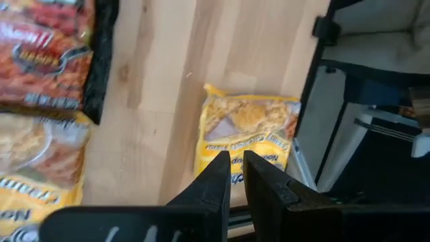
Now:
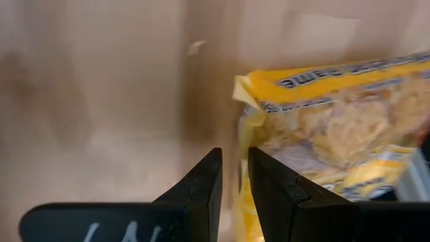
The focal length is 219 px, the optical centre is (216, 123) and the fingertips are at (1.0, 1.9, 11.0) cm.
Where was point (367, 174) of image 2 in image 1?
[266, 149]
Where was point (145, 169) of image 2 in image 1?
[157, 125]
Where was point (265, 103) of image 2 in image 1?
[214, 94]
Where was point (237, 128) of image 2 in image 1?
[201, 108]
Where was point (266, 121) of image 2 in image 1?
[213, 102]
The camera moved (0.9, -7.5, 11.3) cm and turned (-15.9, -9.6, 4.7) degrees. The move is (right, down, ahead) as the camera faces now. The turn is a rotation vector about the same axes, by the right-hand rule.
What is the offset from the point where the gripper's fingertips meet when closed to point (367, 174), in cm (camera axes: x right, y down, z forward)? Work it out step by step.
Match in image 1: (266, 149)
Lens distortion: small
With the camera's turn undone = (266, 149) rotated by (15.9, 9.6, -4.7) degrees = (307, 81)
Shift in y = 81 - 174 = -93 px
Pixels from centre = 81 - 123 = -42 px
Depth = (focal length · move down - pixels from centre · move ahead) / shift = (219 · (-7.5) - (-42) · 11.3) / (-93) = (-1642.5 - (-474.6)) / (-93) = -1167.9 / (-93) = 12.6 cm
Right of the camera ≈ 8.9 cm
Down from the camera ≈ 3.0 cm
Offset = (right, down, depth) - fingertips = (8.9, 3.0, 12.6) - (1.0, 1.9, 11.0) = (7.9, 1.1, 1.6) cm
Is that point where the fingertips would close? no
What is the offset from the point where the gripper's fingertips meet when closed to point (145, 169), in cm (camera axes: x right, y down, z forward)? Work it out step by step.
Match in image 1: (157, 125)
Lens distortion: small
With the camera's turn undone = (157, 125) rotated by (15.9, 9.6, -4.7) degrees = (192, 67)
Shift in y = 67 - 169 = -102 px
Pixels from centre = 67 - 123 = -56 px
Depth = (focal length · move down - pixels from centre · move ahead) / shift = (219 · (-7.5) - (-56) · 11.3) / (-102) = (-1642.5 - (-632.8)) / (-102) = -1009.7 / (-102) = 9.9 cm
Right of the camera = (x - centre x) · depth / focal length = (145 - 216) · 9.9 / 219 = -3.2 cm
Down from the camera = (y - centre y) · depth / focal length = (169 - 123) · 9.9 / 219 = 2.1 cm
Offset = (right, down, depth) - fingertips = (-3.2, 2.1, 9.9) - (1.0, 1.9, 11.0) = (-4.2, 0.2, -1.1) cm
Is that point where the fingertips would close? maybe
